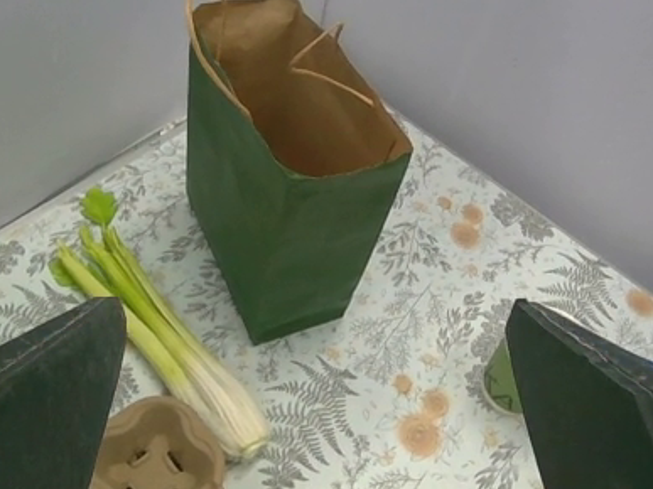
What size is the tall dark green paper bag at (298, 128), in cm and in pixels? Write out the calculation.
Physical size ≈ 33.1 cm
Edges: (297, 1), (301, 330)
Size in the image = √((301 − 297)² + (330 − 1)²) = 329 px
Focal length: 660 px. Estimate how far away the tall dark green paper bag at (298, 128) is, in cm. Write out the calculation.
Distance from the camera = focal length × physical size / size in the image = 660 × 33.1 / 329 = 66.4 cm
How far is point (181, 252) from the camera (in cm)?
75.0
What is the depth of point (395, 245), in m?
0.817
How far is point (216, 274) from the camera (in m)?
0.742
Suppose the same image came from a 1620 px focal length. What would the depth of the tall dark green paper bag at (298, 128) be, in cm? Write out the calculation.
Distance from the camera = focal length × physical size / size in the image = 1620 × 33.1 / 329 = 163.0 cm
